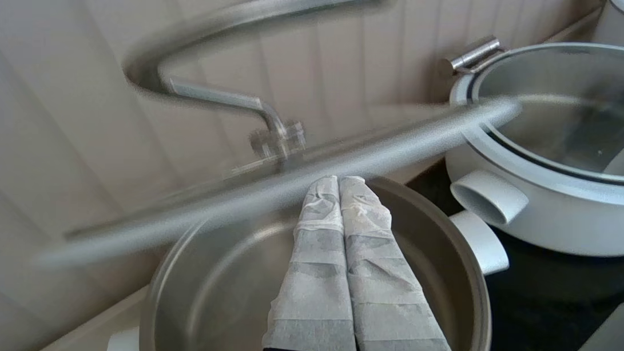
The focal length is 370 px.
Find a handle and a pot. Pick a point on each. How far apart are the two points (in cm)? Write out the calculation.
Handle: pixel (488, 249), depth ≈ 37.4 cm
Pot: pixel (561, 178), depth ≈ 38.4 cm
Offset across the image ≈ 11.1 cm
Depth offset = 38.4 − 37.4 = 1.0 cm
Total distance = √(offset across the image² + depth offset²) = √(11.1² + 1.0²) = 11.1 cm
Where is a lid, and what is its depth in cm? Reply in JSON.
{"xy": [589, 129], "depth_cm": 55.3}
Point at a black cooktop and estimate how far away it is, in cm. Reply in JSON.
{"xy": [559, 292], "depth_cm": 42.9}
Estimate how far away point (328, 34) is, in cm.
44.9
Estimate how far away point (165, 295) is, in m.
0.377
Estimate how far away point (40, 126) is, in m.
0.331
